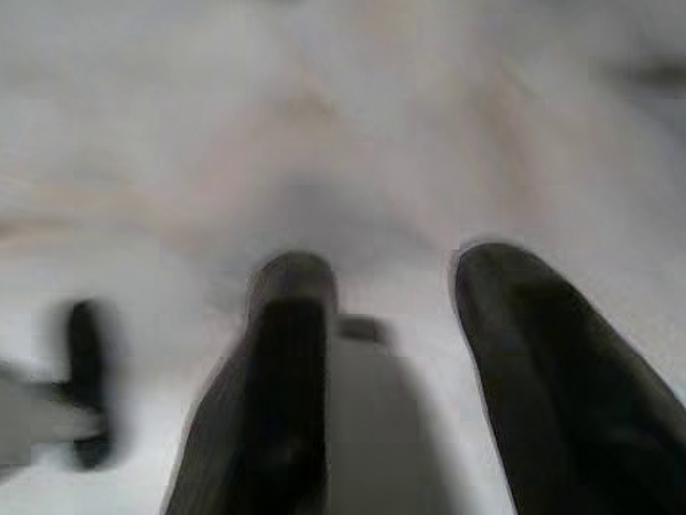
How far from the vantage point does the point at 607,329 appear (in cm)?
7.3

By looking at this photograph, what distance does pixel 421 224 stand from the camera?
2.531 ft

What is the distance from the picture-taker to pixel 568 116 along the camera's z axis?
871 millimetres

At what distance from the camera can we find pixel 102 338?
73.0cm

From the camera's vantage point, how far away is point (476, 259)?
0.096 m

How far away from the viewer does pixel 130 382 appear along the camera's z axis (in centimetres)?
73.3

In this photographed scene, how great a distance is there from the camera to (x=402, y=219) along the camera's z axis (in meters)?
0.776

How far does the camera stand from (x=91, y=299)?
2.457 feet

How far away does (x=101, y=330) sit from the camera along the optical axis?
733 millimetres
